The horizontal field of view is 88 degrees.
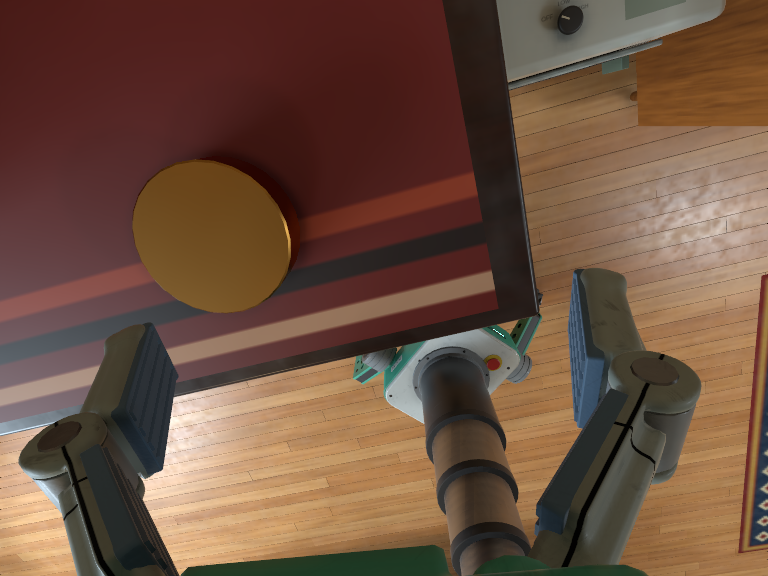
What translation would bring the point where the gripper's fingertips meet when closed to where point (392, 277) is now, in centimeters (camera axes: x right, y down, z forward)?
(1.3, -1.9, 15.6)

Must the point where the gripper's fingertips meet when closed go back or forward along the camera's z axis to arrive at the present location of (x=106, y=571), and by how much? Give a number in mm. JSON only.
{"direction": "back", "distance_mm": 66}

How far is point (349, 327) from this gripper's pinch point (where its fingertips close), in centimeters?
17.4

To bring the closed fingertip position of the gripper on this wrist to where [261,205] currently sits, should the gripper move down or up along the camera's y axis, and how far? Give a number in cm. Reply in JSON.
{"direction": "up", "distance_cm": 6.0}

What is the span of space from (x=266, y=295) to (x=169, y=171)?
0.089m

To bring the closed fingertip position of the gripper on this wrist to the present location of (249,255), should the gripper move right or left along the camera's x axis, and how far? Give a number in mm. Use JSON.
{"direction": "left", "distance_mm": 75}

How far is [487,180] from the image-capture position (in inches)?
10.08

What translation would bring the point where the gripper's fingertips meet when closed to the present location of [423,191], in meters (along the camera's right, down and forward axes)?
(0.032, -0.075, 0.133)

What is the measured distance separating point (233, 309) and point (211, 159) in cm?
9.2

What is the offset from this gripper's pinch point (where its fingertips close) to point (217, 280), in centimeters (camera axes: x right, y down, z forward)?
(-9.8, -1.7, 12.3)

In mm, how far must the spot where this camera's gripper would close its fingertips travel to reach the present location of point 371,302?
164

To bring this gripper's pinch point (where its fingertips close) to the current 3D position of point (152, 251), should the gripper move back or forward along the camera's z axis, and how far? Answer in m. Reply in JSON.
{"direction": "forward", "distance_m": 0.117}

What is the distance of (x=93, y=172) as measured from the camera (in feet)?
0.851

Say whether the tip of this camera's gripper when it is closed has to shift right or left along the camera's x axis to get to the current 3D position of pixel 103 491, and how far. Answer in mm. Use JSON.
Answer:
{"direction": "left", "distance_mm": 43}

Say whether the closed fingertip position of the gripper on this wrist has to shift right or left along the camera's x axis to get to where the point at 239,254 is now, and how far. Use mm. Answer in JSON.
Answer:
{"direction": "left", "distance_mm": 81}

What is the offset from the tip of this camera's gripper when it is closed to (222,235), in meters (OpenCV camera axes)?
(-0.090, -0.043, 0.112)

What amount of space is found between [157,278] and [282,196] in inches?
3.70

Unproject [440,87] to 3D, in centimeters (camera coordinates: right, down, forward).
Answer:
(3.4, -11.9, 23.6)

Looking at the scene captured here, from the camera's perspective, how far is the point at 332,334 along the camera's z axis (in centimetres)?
30.1

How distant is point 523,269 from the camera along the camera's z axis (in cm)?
27.8
